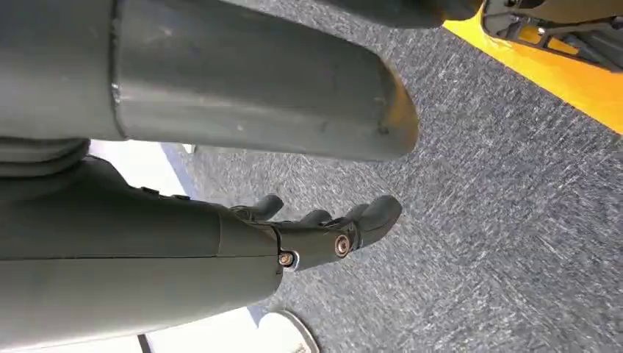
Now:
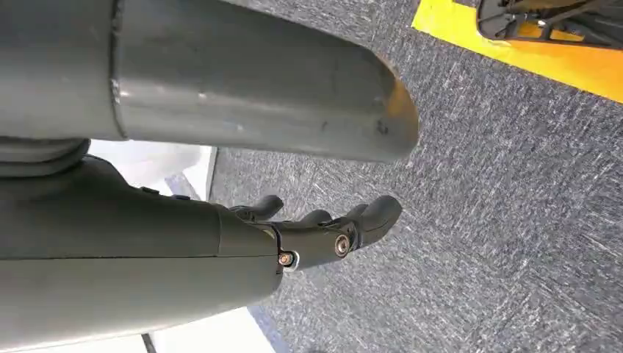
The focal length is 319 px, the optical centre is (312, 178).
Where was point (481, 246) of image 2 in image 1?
[448, 234]
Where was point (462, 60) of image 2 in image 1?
[461, 53]
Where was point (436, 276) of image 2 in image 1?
[402, 256]
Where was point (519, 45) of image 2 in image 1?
[517, 47]
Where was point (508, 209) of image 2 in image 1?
[478, 204]
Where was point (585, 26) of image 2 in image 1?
[582, 40]
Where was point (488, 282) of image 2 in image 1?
[448, 267]
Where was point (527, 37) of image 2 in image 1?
[526, 41]
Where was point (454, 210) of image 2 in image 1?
[428, 198]
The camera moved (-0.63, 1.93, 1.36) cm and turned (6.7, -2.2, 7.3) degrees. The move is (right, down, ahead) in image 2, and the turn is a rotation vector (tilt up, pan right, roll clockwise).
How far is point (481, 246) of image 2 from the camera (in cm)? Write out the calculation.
In image 1: (448, 234)
Lens distortion: small
With the camera's turn undone = (448, 234) rotated by (-6.7, 2.2, -7.3) degrees = (475, 255)
Parallax in y = 255 − 246 = 9 px, too small to triangulate
Estimated depth ≈ 56.1 cm
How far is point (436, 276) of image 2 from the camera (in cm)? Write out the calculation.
In image 1: (402, 256)
Lens distortion: small
With the camera's turn undone = (402, 256) rotated by (-6.7, 2.2, -7.3) degrees = (431, 284)
Parallax in y = 284 − 276 = 8 px, too small to triangulate
Estimated depth ≈ 63.4 cm
